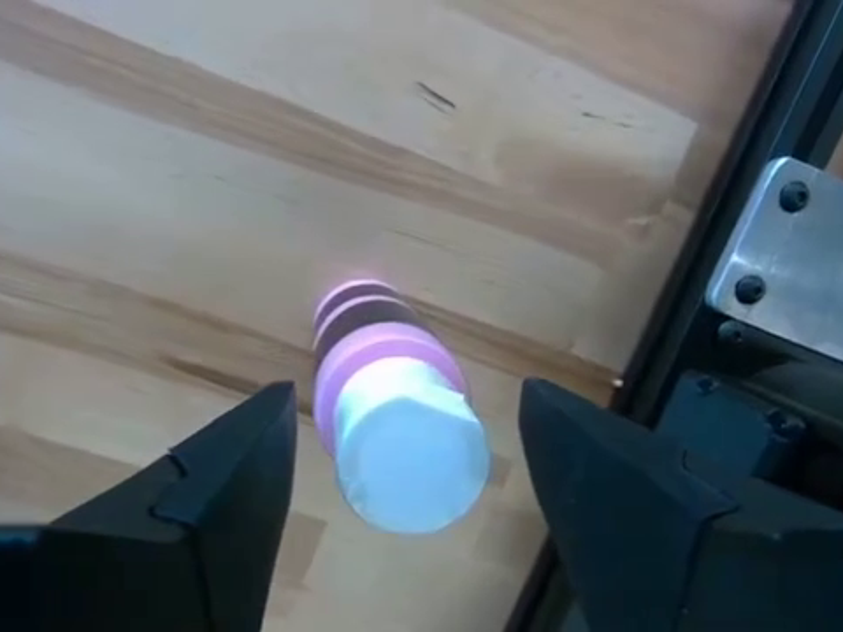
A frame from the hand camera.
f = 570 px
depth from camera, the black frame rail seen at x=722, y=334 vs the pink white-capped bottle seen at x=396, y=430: farther
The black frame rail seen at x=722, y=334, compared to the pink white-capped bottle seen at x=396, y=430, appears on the right side in the image.
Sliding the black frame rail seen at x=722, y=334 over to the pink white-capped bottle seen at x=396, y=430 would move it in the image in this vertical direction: down.
